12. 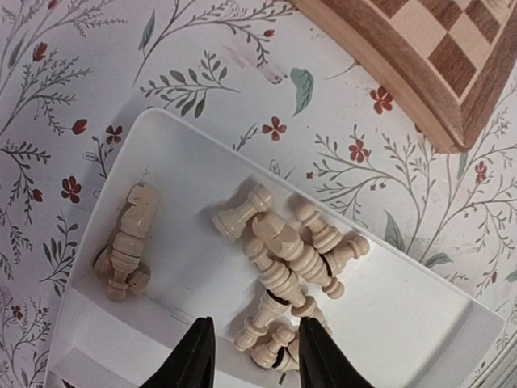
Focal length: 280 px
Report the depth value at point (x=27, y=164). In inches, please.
5.6

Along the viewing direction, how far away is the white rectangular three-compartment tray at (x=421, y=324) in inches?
6.2

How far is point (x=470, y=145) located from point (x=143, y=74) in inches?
7.7

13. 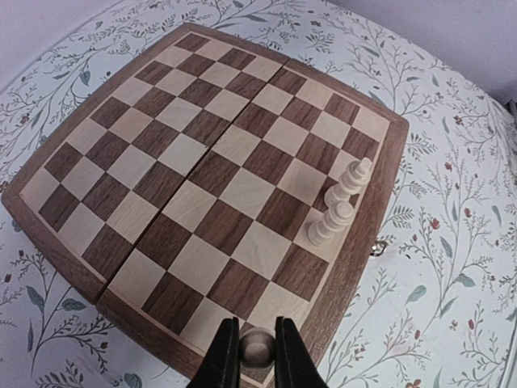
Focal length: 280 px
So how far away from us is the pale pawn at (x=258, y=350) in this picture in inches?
3.0

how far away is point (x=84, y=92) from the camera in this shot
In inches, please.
10.2

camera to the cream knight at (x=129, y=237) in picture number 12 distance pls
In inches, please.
5.3

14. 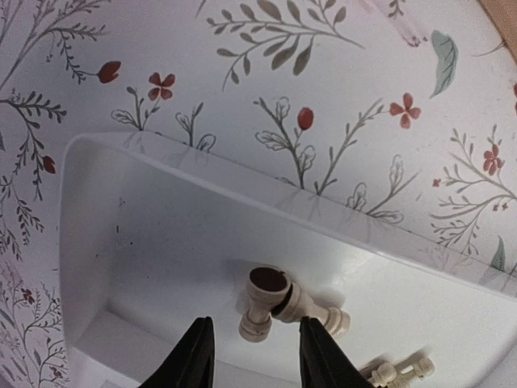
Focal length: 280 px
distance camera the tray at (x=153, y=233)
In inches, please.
4.3

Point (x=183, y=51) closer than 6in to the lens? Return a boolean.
True

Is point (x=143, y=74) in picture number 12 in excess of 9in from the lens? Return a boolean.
False

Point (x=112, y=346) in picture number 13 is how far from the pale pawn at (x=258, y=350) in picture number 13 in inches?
5.9

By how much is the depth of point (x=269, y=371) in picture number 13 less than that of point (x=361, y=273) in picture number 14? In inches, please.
1.7

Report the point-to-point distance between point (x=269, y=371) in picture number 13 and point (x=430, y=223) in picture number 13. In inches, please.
9.2

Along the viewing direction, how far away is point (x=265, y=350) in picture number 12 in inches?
5.7

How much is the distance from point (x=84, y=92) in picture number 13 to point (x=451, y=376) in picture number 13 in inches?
18.7

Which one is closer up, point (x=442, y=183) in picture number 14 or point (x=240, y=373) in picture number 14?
point (x=442, y=183) in picture number 14

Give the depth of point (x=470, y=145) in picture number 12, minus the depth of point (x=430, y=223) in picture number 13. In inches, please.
-4.0

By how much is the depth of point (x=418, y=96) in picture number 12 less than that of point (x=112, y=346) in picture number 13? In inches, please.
1.4

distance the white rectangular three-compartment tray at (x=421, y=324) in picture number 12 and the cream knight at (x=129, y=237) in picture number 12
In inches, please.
7.9

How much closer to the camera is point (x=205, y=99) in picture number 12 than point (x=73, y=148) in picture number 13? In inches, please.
2.2

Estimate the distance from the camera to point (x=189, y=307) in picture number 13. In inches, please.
6.2

